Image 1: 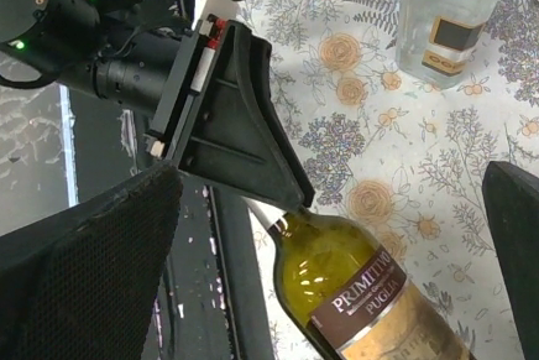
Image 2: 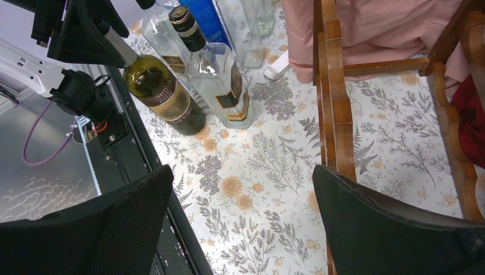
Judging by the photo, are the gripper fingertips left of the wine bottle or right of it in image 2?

right

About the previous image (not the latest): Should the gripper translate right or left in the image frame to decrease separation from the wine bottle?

right

